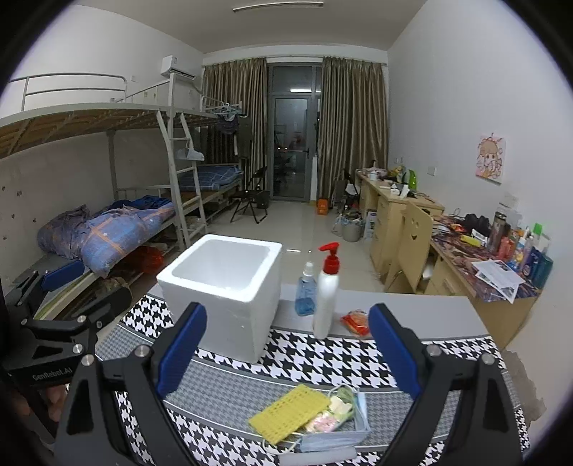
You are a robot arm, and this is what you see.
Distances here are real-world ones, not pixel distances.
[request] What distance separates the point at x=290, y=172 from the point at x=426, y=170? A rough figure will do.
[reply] about 97 in
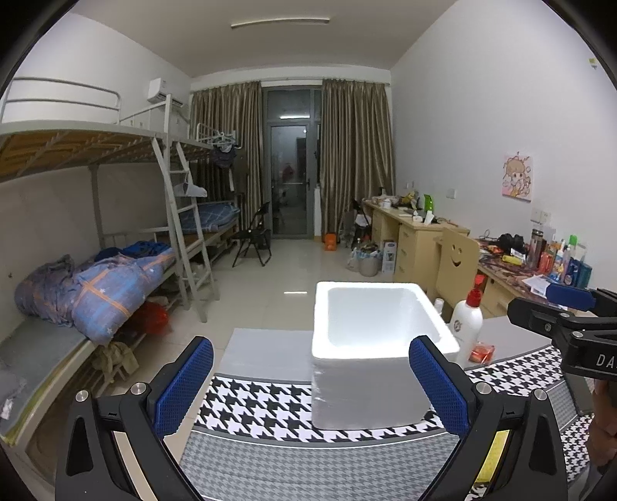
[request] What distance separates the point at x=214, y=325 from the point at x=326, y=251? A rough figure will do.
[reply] about 81 in
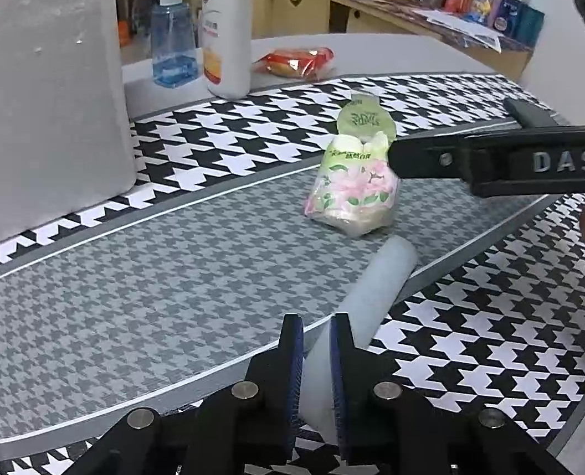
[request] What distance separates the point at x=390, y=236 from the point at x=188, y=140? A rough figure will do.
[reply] about 6 in
